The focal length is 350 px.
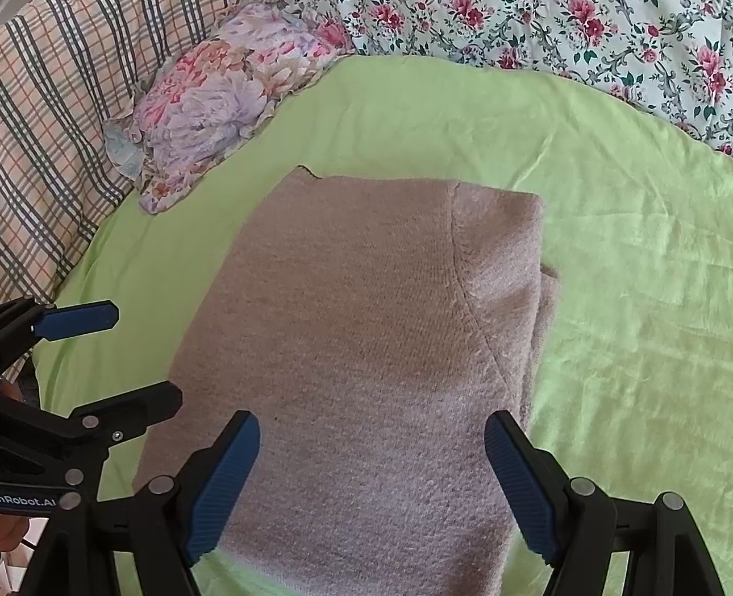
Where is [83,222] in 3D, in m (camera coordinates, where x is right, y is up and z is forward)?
(-0.464, 0.135, 0.434)

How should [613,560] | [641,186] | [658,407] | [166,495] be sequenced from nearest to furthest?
[166,495] → [613,560] → [658,407] → [641,186]

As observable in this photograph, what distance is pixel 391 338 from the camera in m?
0.173

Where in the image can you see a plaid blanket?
[11, 118]

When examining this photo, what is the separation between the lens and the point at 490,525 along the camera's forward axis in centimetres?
12.3

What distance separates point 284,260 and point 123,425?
0.142 m

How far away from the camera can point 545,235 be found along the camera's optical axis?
24.9cm

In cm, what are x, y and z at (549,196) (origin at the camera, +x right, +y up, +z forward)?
(15.4, 8.8, 26.3)

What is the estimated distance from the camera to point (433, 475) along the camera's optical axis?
5.48 inches

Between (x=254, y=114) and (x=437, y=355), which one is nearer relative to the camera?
(x=437, y=355)

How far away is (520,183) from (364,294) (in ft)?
0.617

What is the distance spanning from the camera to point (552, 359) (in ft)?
0.663

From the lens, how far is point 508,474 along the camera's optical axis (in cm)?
8.5

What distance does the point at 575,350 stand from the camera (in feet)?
0.658

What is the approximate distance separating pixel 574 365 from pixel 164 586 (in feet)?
0.758

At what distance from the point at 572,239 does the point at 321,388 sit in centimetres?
21.6

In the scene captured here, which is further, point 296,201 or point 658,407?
point 296,201

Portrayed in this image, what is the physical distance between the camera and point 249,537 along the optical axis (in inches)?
5.81
